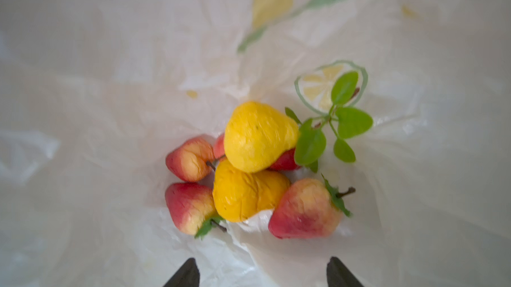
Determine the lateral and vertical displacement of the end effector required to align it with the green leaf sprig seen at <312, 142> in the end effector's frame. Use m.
You'd move 0.045 metres to the right and 0.026 metres up.
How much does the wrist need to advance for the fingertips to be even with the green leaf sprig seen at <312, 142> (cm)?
Roughly 9.2 centimetres ahead of the tips.
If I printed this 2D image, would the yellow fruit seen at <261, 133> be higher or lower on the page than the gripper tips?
The yellow fruit seen at <261, 133> is higher in the 2D image.
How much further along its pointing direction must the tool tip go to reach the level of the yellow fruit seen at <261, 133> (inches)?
Something like 3.2 inches.
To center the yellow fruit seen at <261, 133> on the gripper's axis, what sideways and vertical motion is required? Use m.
The in-plane displacement from the gripper axis to the yellow fruit seen at <261, 133> amounts to 0.001 metres to the right and 0.038 metres up.
